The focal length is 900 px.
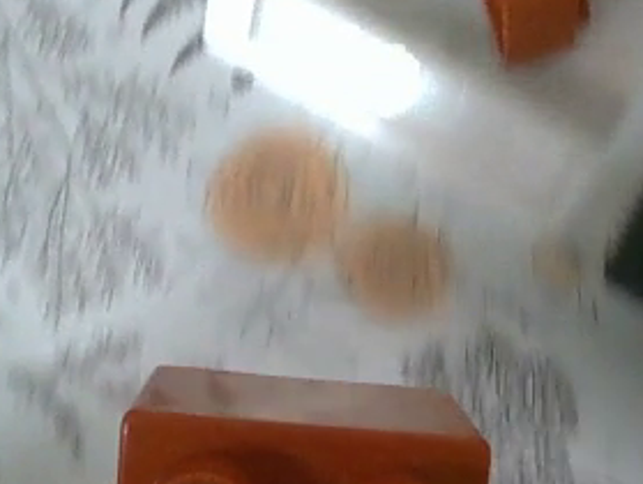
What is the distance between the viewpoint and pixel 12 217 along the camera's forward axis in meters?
0.275

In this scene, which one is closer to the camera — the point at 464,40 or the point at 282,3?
the point at 282,3

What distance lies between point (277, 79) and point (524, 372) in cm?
9.9

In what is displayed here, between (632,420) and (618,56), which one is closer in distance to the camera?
(632,420)

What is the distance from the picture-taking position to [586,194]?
19.8 centimetres

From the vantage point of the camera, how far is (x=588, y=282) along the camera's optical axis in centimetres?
23.5

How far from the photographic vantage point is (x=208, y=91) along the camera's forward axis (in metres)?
0.275

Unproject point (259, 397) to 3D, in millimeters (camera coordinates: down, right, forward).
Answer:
(14, -6, 82)

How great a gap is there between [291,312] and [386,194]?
4.2 centimetres

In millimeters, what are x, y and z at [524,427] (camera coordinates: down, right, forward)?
(46, 50, 227)

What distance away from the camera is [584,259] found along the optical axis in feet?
0.672

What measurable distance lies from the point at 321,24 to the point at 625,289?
0.096 m

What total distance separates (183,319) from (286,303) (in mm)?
30

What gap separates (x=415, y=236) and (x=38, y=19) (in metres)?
0.150

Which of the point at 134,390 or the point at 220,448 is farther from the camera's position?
the point at 134,390

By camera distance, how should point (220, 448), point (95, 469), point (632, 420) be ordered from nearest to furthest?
point (220, 448) → point (632, 420) → point (95, 469)

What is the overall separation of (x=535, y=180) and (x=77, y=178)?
5.58 inches

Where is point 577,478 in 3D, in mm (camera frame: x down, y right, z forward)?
(57, 61, 221)

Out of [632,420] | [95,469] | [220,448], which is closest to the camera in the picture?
[220,448]

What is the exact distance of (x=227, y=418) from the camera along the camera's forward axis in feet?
0.246

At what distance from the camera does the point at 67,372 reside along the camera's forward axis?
0.255 m

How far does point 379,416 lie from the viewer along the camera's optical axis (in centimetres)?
7.9

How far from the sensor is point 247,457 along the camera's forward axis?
0.075 meters
